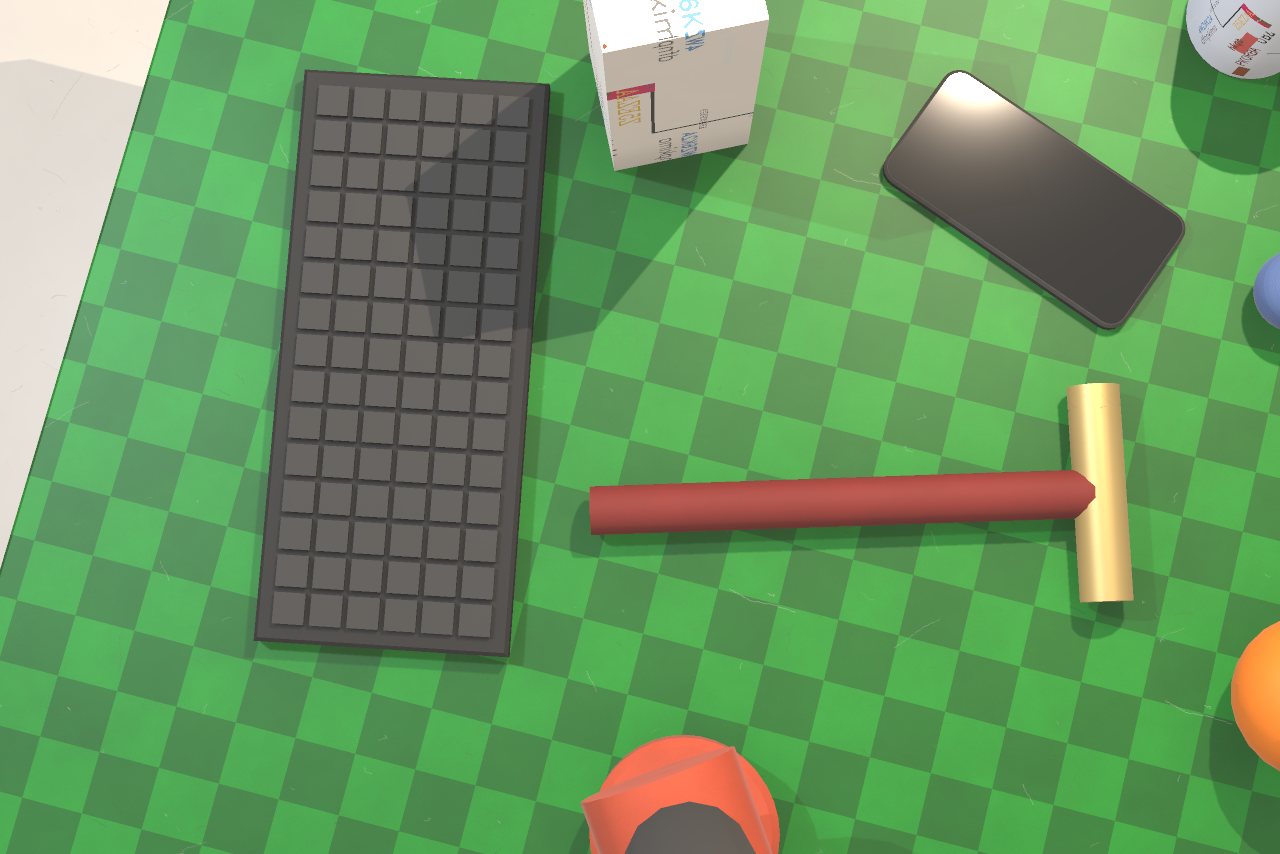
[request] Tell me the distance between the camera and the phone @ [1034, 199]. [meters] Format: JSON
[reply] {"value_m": 0.931}
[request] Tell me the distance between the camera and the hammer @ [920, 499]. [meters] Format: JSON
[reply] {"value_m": 0.896}
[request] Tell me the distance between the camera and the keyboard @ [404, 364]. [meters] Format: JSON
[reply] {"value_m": 0.919}
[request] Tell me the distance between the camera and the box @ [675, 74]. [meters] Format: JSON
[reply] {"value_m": 0.804}
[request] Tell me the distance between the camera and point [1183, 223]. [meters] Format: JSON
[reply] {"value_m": 0.929}
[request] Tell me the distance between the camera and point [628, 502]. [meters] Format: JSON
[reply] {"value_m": 0.897}
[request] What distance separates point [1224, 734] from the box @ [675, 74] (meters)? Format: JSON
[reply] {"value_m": 0.435}
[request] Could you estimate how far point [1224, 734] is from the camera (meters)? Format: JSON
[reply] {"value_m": 0.905}
